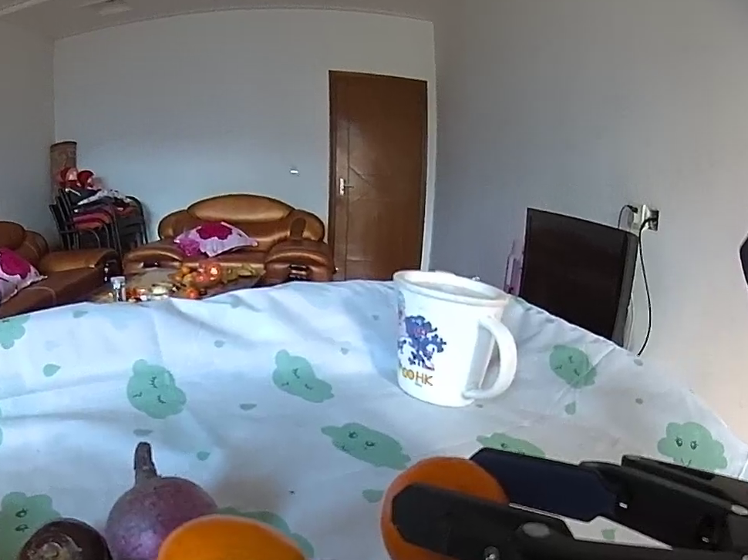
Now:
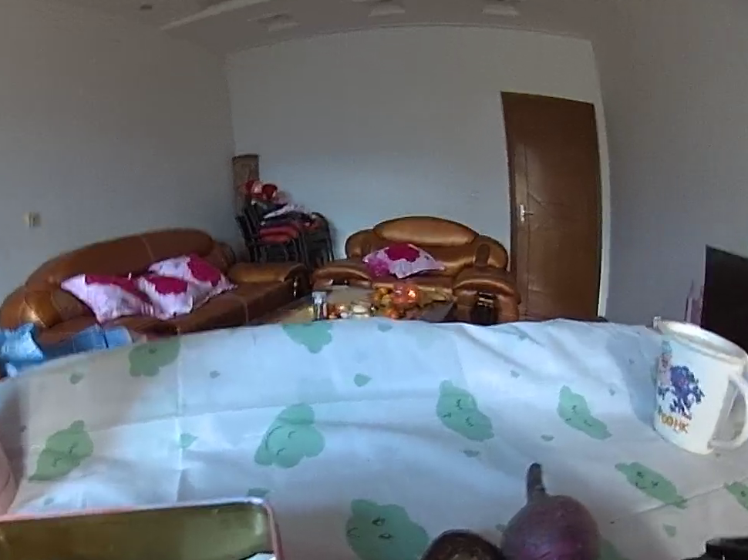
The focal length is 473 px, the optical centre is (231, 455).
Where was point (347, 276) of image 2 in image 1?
[158, 258]
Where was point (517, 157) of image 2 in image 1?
[339, 133]
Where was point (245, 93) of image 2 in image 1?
[69, 79]
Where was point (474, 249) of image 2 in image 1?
[289, 223]
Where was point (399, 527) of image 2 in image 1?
[38, 517]
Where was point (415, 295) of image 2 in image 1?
[217, 272]
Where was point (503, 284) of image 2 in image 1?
[317, 256]
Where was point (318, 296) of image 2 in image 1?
[117, 281]
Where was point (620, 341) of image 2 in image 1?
[363, 298]
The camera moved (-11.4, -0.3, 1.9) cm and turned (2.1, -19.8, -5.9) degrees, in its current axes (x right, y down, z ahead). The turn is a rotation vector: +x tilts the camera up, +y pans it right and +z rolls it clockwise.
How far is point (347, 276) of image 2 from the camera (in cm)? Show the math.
Match in image 1: (158, 258)
Lens distortion: too large to triangulate
Estimated depth ≈ 317.4 cm
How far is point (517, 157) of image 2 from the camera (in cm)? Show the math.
Match in image 1: (339, 133)
Lens distortion: too large to triangulate
Estimated depth ≈ 285.8 cm
